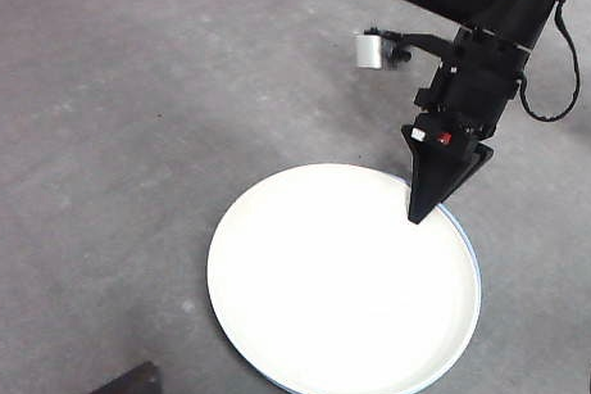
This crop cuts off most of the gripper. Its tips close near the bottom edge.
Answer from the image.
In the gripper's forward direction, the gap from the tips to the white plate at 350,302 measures 31.0 cm.
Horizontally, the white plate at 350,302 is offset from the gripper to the left.
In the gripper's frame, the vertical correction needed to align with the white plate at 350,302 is 14.1 cm down.
